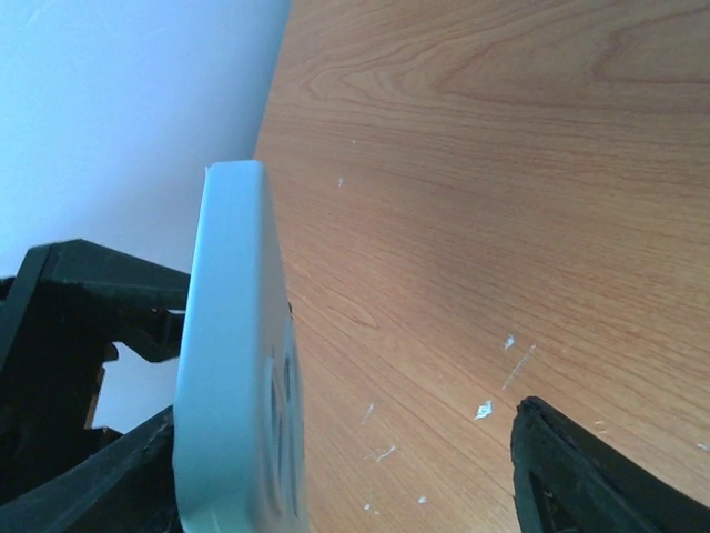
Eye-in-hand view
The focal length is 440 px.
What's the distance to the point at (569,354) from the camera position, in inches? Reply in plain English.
The z-distance from the camera to the point at (569,354) is 7.6 inches.

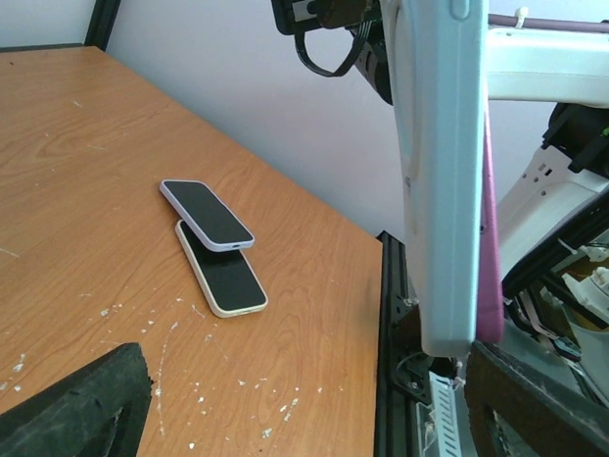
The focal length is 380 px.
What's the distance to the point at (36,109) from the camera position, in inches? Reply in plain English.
The z-distance from the camera to the point at (36,109) is 20.2 inches.

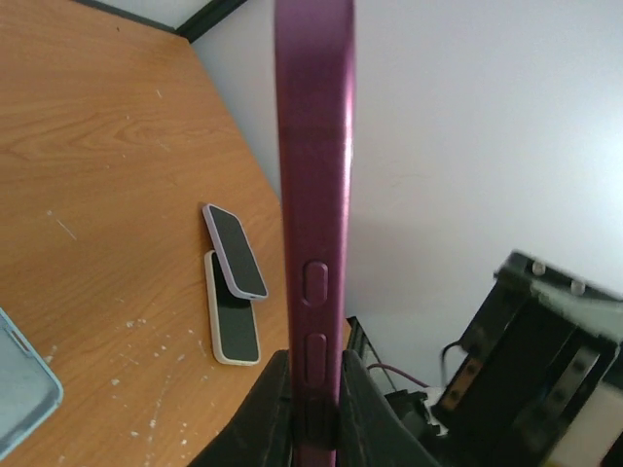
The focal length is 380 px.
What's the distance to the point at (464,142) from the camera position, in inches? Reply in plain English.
The z-distance from the camera to the point at (464,142) is 29.0 inches.

